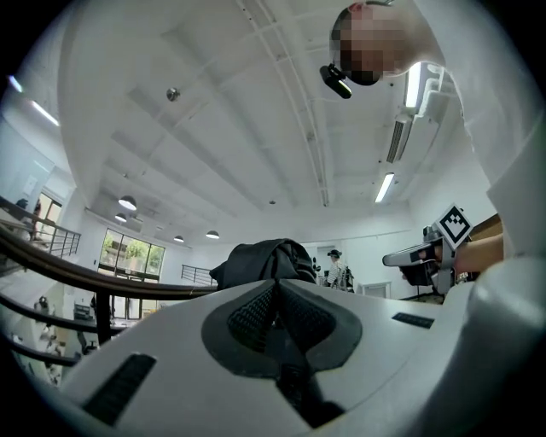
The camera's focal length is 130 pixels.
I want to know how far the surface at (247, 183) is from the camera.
3.94 metres.

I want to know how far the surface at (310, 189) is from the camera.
4.02 metres.

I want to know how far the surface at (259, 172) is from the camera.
3.49 metres.

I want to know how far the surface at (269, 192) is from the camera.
4.34 metres.

